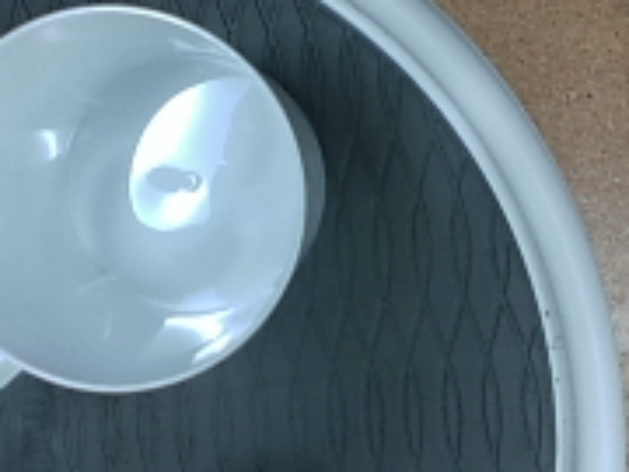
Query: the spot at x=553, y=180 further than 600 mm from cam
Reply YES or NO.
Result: NO.
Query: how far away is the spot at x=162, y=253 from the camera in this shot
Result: Maybe 271 mm.
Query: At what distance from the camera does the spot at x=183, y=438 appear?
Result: I'd say 285 mm.
